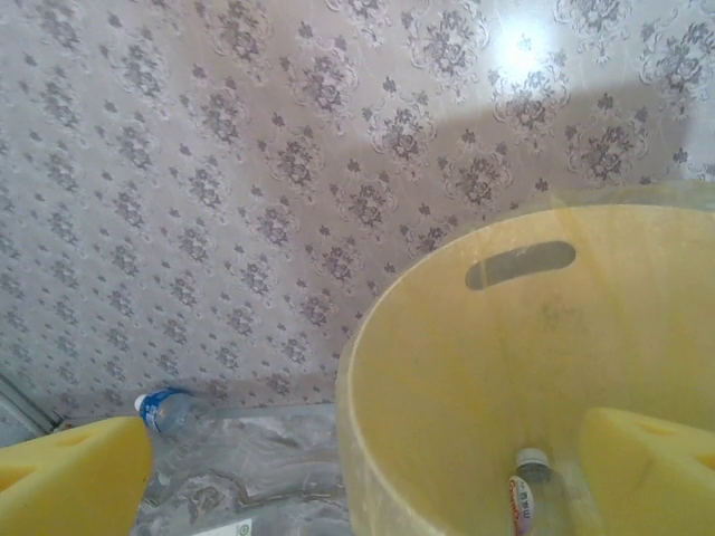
[request] Distance from camera to the slot handle cut-out @ [520, 266]: does it exceed 10 inches? Reply YES or NO.
[reply] YES
[request] Distance from camera to the red-printed label @ [523, 491]: does it exceed 36 inches? Reply YES or NO.
[reply] NO
[request] Distance from camera to point [528, 70]: does it exceed 23 inches? Reply YES or NO.
[reply] NO
[request] Distance from camera to point [59, 84]: does it exceed 42 inches? Reply YES or NO.
[reply] NO
[request] Distance from camera to point [120, 495]: does it exceed 8 inches? Reply YES or NO.
[reply] NO
[request] Distance from camera to point [646, 372]: does it exceed 30 inches? Reply YES or NO.
[reply] NO
